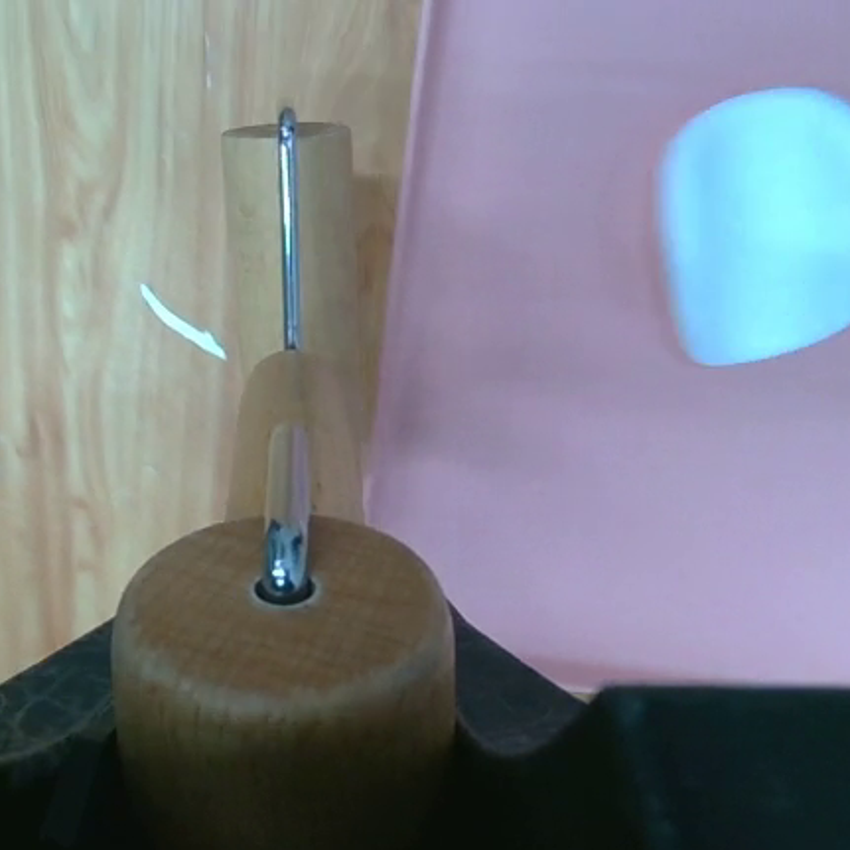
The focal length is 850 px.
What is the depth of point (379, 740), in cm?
7.2
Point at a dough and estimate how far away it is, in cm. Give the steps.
Position in the image: (779, 227)
Endpoints: (755, 93), (805, 345)
Apparent size = √((805 - 755)² + (345 - 93)²) = 257 px
True size ≈ 7.4 cm
Depth = focal length · true size / apparent size = 850 · 7.4 / 257 = 24.5 cm
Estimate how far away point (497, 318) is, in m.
0.264
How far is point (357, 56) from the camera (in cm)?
24.3
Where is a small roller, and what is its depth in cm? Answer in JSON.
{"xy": [286, 188], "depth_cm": 18.5}
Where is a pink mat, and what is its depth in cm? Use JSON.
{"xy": [616, 513], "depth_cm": 28.3}
